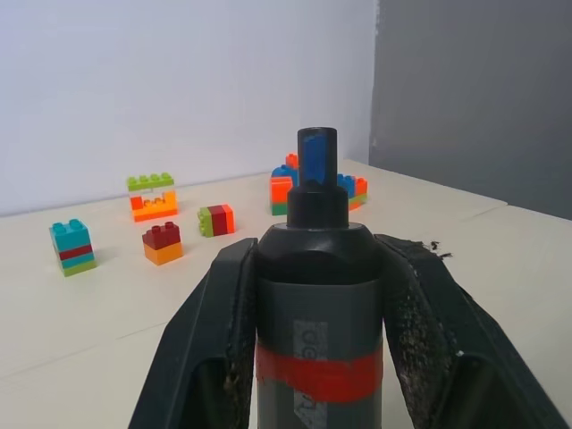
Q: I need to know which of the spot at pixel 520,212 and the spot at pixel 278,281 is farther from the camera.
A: spot at pixel 520,212
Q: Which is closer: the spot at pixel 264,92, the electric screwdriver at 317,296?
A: electric screwdriver at 317,296
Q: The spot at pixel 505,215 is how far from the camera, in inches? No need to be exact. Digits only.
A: 19
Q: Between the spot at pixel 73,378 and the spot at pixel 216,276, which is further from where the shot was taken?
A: spot at pixel 73,378
